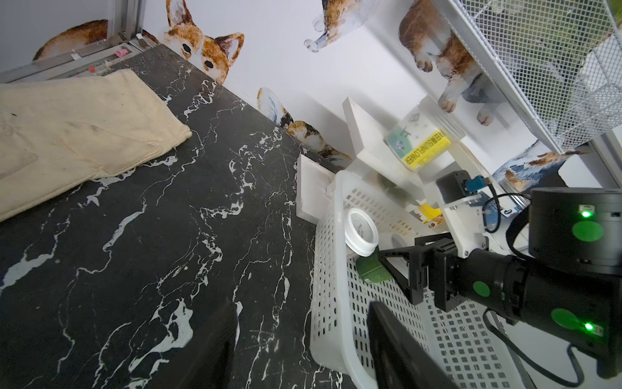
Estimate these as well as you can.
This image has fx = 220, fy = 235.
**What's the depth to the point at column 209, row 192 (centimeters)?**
30.2 centimeters

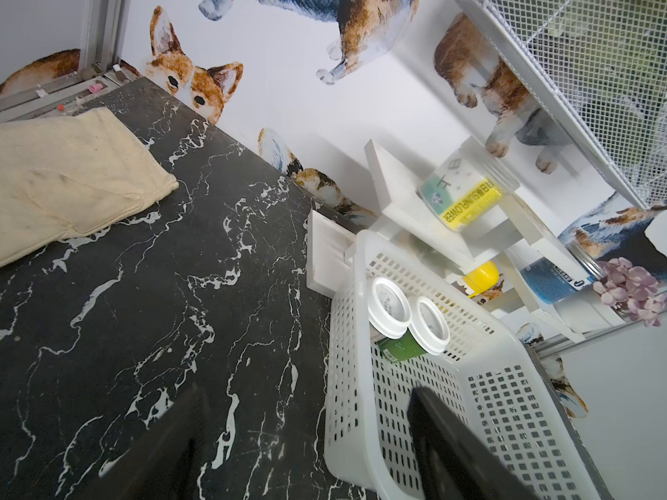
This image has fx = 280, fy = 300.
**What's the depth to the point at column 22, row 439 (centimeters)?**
15.4 centimeters

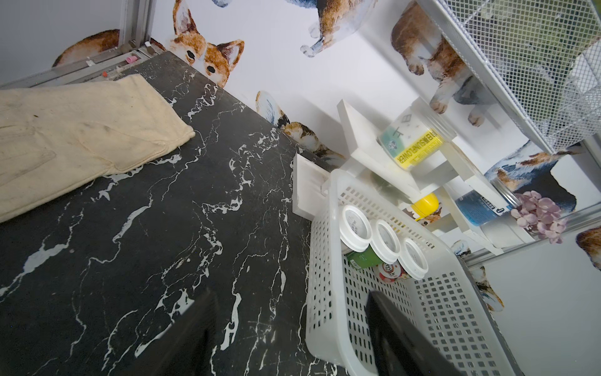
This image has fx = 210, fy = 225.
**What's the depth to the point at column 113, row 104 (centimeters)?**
28.7 centimeters

